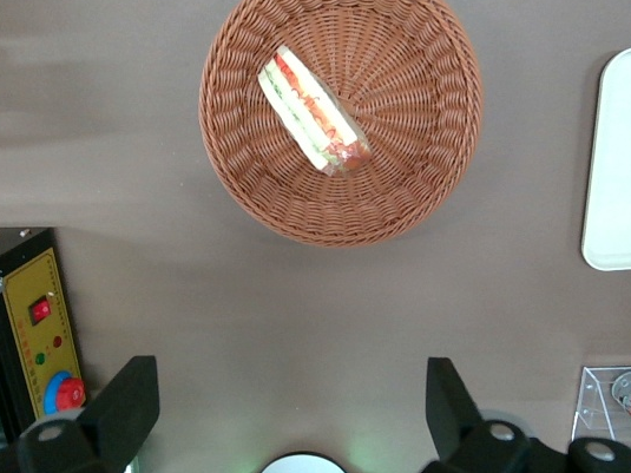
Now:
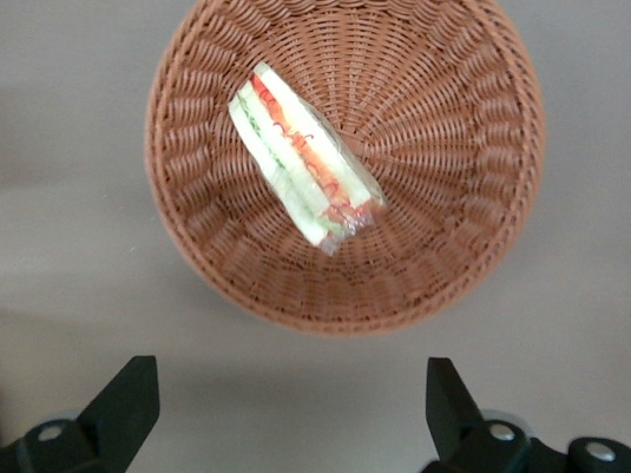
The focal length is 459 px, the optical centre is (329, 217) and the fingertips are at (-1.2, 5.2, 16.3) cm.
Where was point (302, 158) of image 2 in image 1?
[311, 113]
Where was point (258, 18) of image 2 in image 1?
[281, 13]
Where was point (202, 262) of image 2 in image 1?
[237, 190]
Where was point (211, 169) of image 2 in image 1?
[243, 123]
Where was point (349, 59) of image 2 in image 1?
[346, 44]
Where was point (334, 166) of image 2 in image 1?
[333, 119]
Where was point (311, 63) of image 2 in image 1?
[318, 46]
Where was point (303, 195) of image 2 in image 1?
[312, 137]
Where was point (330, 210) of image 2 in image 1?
[330, 147]
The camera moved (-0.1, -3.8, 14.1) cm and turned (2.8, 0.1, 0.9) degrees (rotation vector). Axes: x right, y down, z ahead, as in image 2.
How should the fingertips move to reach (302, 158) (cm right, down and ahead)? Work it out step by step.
Match in image 1: (311, 113)
Lens distortion: small
With the camera's turn undone = (311, 113) rotated by (-2.8, -0.1, -0.9) degrees = (309, 137)
Disparity in y = 137 − 158 = -21 px
Pixels from centre = 137 − 217 = -80 px
Depth = (focal length × move down − pixels from centre × move ahead) / disparity = (459 × (-3.8) − (-80) × 14.1) / (-21) = (-1744.2 − (-1128)) / (-21) = -616.2 / (-21) = 29.3 cm
Right of the camera = (x − centre x) × depth / focal length = (302 − 329) × 29.3 / 459 = -1.7 cm
Down from the camera = (y − centre y) × depth / focal length = (158 − 217) × 29.3 / 459 = -3.8 cm
Offset = (right, down, depth) − fingertips = (-1.7, -3.8, 29.3) − (-1.2, 5.2, 16.3) = (-0.5, -9.0, 13.0) cm
Between the fingers? no
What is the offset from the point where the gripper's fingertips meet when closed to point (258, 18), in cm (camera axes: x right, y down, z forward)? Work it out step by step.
Match in image 1: (281, 13)
Lens distortion: small
With the camera's turn undone = (281, 13) rotated by (-2.8, -0.1, -0.9) degrees = (278, 40)
Disparity in y = 40 − 18 = 22 px
Pixels from centre = 40 − 217 = -177 px
Depth = (focal length × move down − pixels from centre × move ahead) / disparity = (459 × (-3.8) − (-177) × 14.1) / 22 = (-1744.2 − (-2495.7)) / 22 = 751.5 / 22 = 34.2 cm
Right of the camera ≈ -5.4 cm
Down from the camera ≈ -15.0 cm
Offset = (right, down, depth) − fingertips = (-5.4, -15.0, 34.2) − (-1.2, 5.2, 16.3) = (-4.2, -20.2, 17.9) cm
Between the fingers? no
